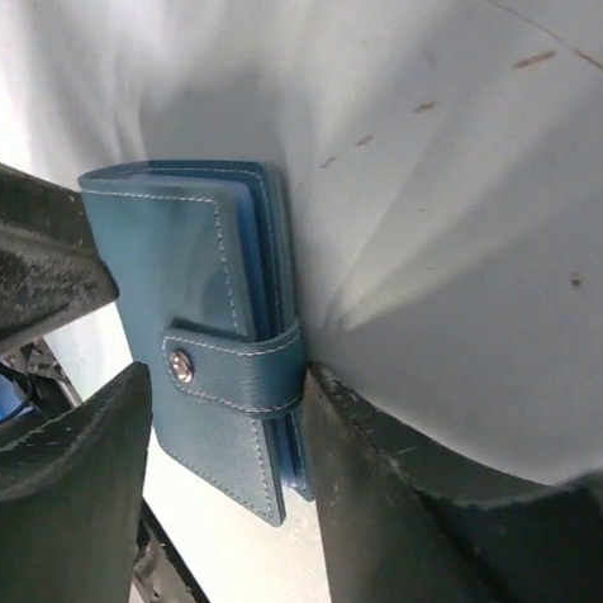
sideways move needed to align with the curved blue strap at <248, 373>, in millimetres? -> Right by 6 millimeters
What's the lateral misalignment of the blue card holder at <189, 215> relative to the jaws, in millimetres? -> Left by 9 millimeters
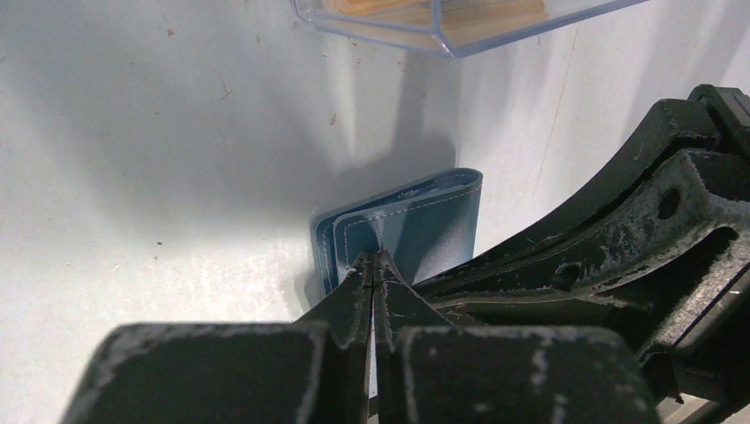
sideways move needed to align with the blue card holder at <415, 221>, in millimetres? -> Right by 17 millimeters
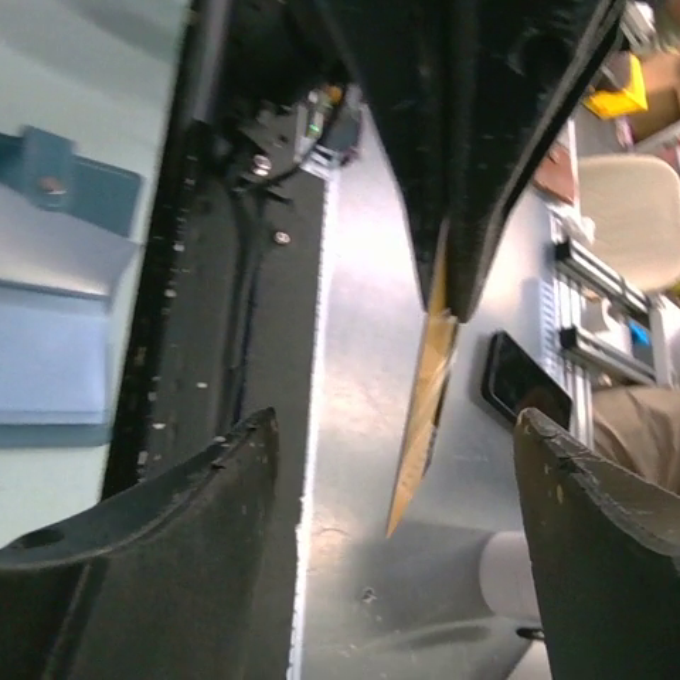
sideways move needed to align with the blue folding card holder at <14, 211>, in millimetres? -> Left by 182 millimeters
